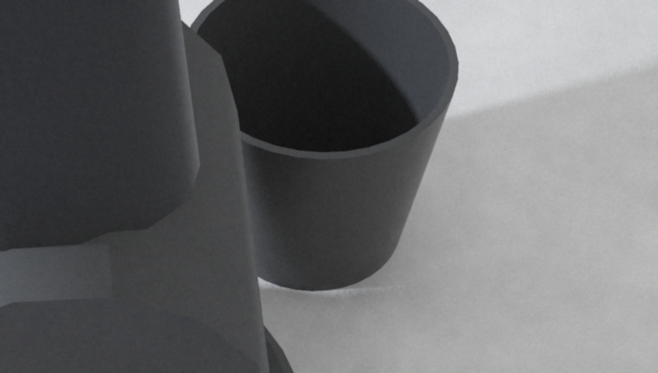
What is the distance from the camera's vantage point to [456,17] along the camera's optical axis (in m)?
0.823

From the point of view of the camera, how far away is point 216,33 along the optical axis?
70.6 cm

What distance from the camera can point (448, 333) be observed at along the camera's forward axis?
2.330 ft

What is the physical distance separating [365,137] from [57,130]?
0.269 m

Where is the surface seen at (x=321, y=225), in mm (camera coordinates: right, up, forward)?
(-2, -13, 686)

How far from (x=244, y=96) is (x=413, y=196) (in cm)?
7.2

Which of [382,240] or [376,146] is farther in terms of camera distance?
[382,240]

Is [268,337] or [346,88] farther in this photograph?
[346,88]

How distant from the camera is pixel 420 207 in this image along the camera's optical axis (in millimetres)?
750

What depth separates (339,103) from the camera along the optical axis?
2.443 ft

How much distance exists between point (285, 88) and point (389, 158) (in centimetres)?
8.8

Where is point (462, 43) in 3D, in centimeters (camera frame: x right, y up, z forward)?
(5.2, 5.6, 81.2)

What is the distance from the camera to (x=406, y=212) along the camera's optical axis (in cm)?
71.1

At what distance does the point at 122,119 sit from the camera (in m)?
0.501

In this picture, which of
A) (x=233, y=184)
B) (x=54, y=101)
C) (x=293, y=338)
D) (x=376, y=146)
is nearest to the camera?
(x=54, y=101)

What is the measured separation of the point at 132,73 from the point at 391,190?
7.93 inches

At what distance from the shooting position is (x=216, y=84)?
1.970 ft

